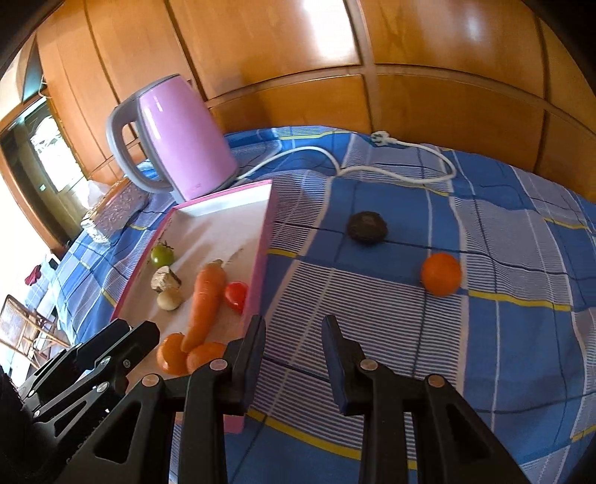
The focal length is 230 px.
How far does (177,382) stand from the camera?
6.8 cm

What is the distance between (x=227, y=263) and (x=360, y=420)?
20.7 cm

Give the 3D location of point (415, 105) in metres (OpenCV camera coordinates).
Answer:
(0.220, -0.280, 0.300)

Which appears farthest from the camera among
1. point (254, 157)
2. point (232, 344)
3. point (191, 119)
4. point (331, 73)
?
point (254, 157)

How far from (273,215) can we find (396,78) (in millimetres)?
334

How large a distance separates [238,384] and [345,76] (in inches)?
18.21

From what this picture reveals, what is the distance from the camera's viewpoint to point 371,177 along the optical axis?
277 mm

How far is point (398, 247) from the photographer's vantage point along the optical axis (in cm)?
21.7

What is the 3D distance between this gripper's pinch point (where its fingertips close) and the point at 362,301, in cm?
8.4

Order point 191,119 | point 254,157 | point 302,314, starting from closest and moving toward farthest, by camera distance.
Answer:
1. point 302,314
2. point 191,119
3. point 254,157

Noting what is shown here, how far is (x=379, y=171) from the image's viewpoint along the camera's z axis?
266 mm

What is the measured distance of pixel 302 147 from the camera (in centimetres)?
39.5

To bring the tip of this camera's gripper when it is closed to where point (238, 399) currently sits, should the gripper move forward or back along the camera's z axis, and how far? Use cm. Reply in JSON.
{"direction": "back", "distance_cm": 6.7}

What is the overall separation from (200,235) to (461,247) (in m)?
0.33

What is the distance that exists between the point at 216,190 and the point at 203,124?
4.67 inches

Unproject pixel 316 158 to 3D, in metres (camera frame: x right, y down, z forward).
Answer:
(0.042, -0.180, 0.376)

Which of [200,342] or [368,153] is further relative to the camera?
[368,153]

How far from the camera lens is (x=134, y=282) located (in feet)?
0.82

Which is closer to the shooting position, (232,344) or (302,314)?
(232,344)

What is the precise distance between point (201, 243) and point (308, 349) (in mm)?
206

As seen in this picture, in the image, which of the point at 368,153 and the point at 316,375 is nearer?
the point at 316,375

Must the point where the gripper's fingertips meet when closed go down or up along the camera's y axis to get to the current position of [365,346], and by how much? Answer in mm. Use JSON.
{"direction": "down", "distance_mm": 31}

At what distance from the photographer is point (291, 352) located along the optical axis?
17.2 centimetres

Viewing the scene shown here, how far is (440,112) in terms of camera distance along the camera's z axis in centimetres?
28.6

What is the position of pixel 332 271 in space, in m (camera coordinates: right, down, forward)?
(0.038, 0.011, 0.218)

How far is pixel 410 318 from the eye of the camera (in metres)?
0.17

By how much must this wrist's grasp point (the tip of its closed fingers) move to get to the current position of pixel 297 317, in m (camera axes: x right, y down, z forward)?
(0.003, 0.012, 0.064)
